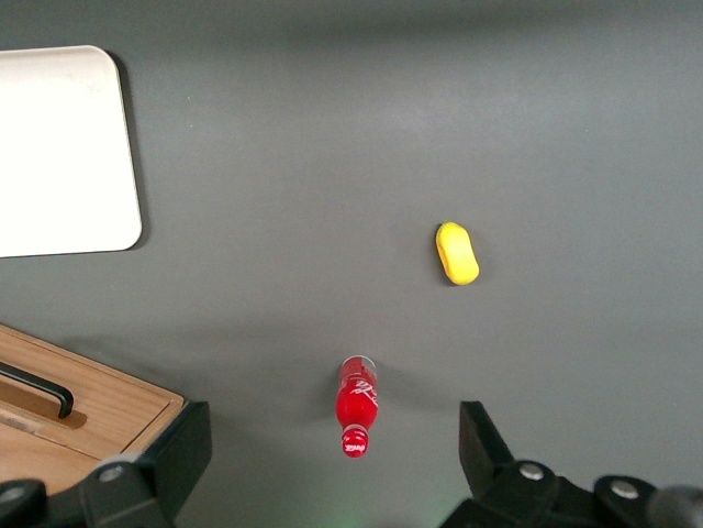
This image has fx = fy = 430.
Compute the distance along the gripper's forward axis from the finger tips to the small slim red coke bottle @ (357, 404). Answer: 33.2 cm.
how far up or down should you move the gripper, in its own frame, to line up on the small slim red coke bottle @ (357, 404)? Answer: Down by 15.7 cm.
